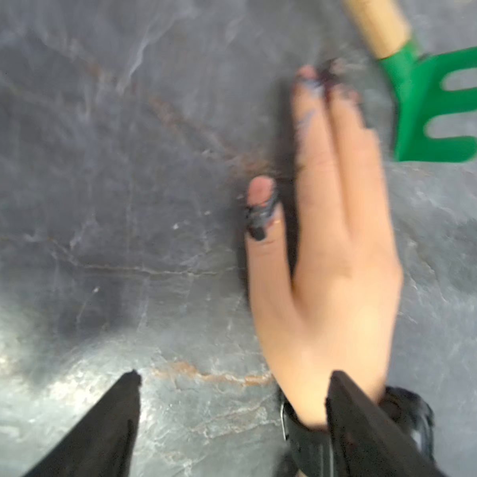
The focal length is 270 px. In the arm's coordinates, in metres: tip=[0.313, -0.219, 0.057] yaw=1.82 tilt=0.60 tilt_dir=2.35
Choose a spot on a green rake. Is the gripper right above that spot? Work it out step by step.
Green rake: at (438, 103)
Spot straight below the gripper: (186, 333)
Offset right in the image: about 0.163 m
Offset up in the image: about 0.112 m
Image right, in the arm's axes = (cos(yaw), sin(yaw)) = (cos(1.82), sin(1.82)) = (-0.247, 0.969)
Image up, in the arm's axes = (-sin(yaw), cos(yaw)) = (-0.969, -0.247)
Move = offset right * image right + offset up * image up = 0.163 * (-0.247, 0.969) + 0.112 * (-0.969, -0.247) = (-0.149, 0.130) m
Goal = tip + move = (0.313, -0.219) + (-0.149, 0.130) = (0.164, -0.089) m
Length of the move = sqrt((-0.149)^2 + 0.130^2) = 0.198 m
Lined up (within 0.02 m)? 0.198 >= 0.02, so no
